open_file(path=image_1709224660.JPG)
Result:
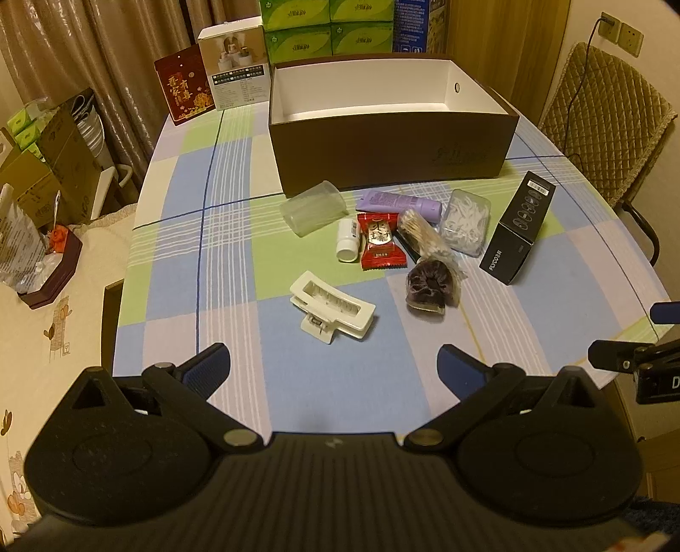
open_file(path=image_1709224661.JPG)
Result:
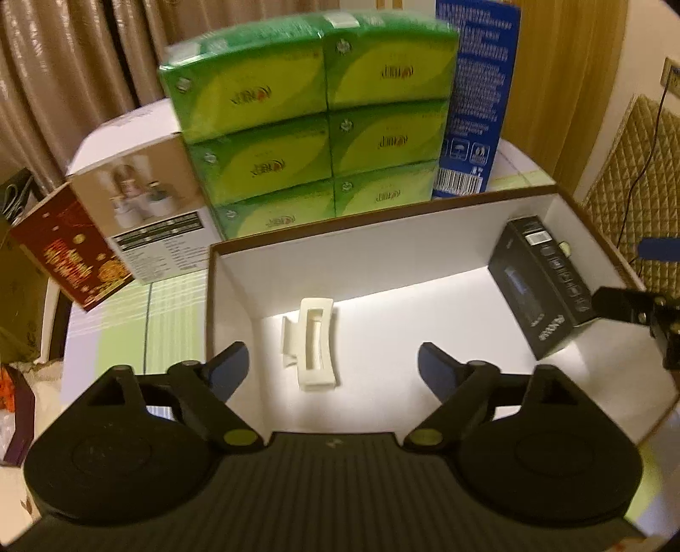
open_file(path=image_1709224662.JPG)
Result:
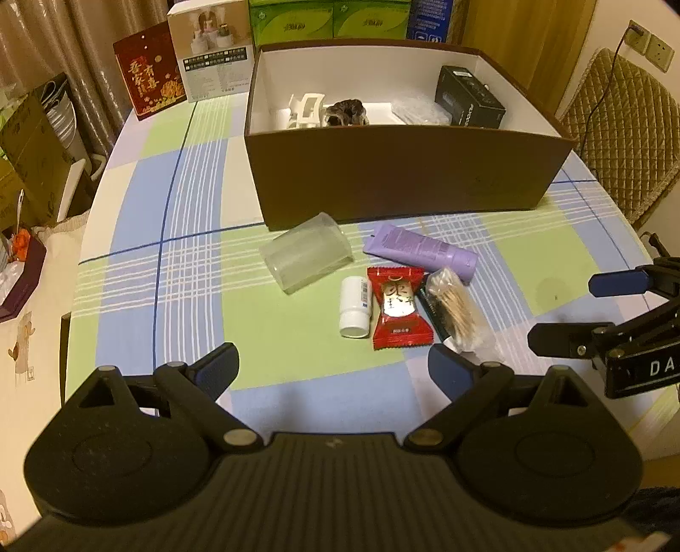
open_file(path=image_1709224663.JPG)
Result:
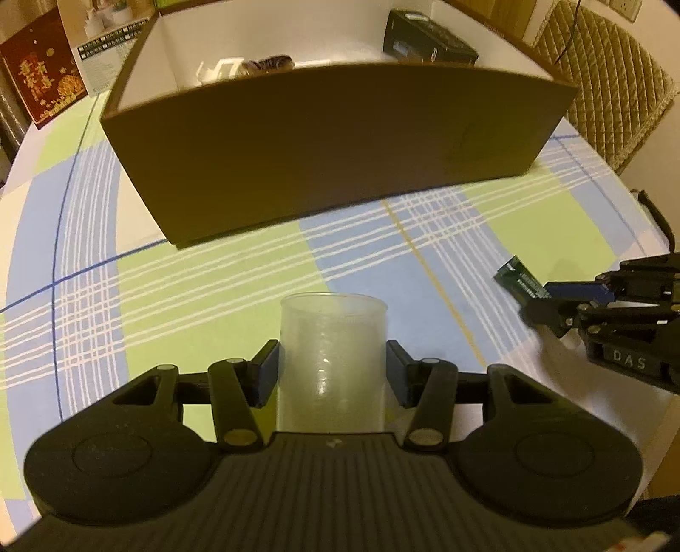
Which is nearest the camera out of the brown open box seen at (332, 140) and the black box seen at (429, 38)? The brown open box
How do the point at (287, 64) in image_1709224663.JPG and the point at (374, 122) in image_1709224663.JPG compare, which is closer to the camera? The point at (374, 122) in image_1709224663.JPG
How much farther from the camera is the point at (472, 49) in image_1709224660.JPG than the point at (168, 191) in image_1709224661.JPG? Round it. 20 in
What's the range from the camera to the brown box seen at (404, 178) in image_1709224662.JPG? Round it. Approximately 11 in
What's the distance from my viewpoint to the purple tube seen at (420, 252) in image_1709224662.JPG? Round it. Approximately 11 in
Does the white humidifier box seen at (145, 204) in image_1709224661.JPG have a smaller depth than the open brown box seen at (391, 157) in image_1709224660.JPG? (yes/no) Yes
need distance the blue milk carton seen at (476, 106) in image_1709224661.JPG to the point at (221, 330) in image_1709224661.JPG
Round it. Approximately 12 in
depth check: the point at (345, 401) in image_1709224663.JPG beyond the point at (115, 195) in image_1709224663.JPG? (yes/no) No
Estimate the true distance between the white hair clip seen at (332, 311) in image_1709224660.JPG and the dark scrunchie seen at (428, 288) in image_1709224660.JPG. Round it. Approximately 4 in
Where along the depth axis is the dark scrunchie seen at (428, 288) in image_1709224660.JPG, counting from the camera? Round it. Approximately 12 in
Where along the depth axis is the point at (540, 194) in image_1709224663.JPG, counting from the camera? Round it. Approximately 10 in
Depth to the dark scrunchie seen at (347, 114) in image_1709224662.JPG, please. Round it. Approximately 14 in
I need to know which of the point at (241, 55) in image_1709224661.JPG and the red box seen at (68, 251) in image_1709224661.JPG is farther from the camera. The red box seen at (68, 251) in image_1709224661.JPG
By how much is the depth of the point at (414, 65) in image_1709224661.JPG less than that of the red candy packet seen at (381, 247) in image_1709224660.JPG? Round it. 5 in
